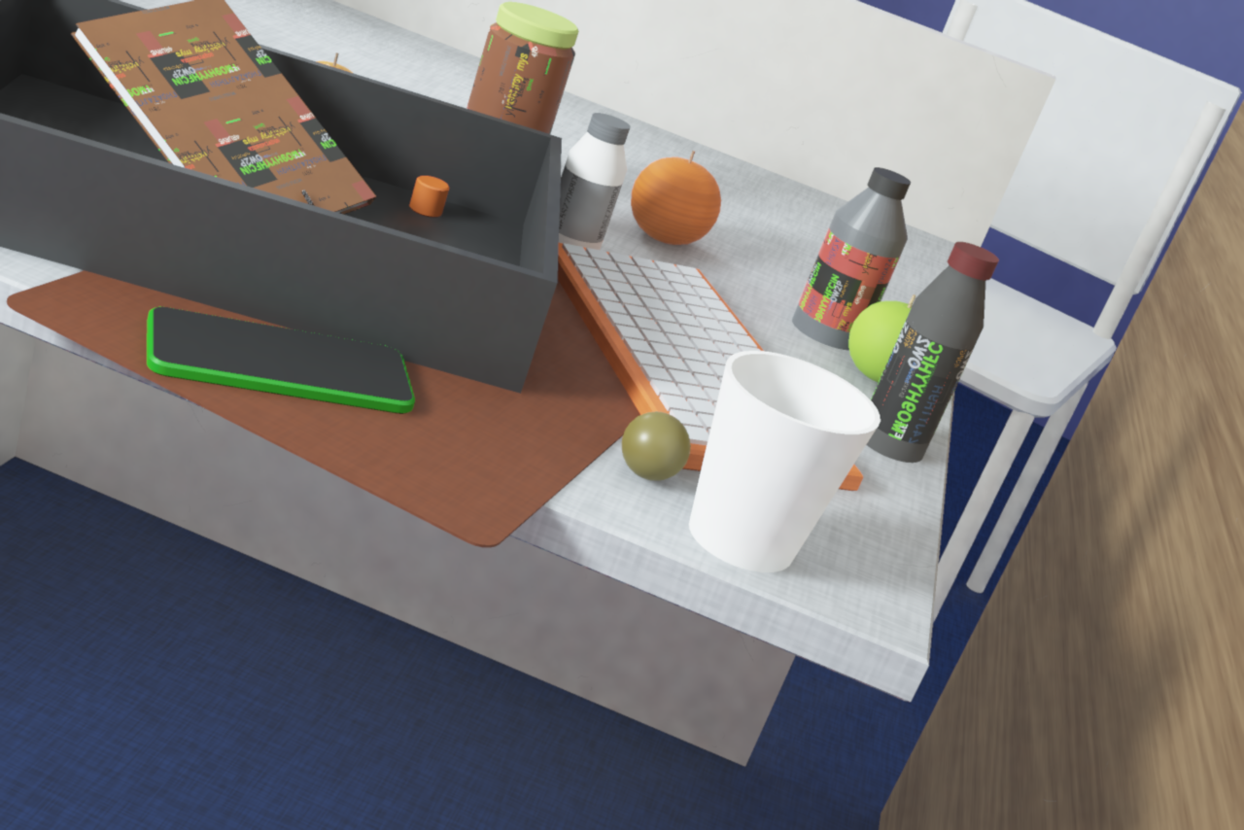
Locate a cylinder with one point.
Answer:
(429, 196)

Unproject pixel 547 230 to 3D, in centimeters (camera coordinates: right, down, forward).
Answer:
(-4.7, -11.7, 98.1)

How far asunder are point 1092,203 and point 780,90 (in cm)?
85.9

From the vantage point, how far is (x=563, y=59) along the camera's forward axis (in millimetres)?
1222

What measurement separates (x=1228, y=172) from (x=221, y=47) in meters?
0.910

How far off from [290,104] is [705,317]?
12.75 inches

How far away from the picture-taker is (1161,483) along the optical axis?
1.225 metres

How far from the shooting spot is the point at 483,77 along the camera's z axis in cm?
123.1

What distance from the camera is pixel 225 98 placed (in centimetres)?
102.7

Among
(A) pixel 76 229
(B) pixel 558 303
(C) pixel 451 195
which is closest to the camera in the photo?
(A) pixel 76 229

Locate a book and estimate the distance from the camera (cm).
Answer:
(220, 102), 102.2 cm

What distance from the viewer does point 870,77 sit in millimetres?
1536

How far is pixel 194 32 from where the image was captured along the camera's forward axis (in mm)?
1042

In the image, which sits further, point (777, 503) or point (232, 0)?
point (232, 0)

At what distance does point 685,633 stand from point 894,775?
14.04 inches

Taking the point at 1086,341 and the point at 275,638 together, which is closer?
the point at 275,638

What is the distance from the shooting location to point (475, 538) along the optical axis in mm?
774

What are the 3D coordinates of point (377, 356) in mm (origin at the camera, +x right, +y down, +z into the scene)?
(-142, -34, 901)

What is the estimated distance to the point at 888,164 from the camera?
1.563 metres
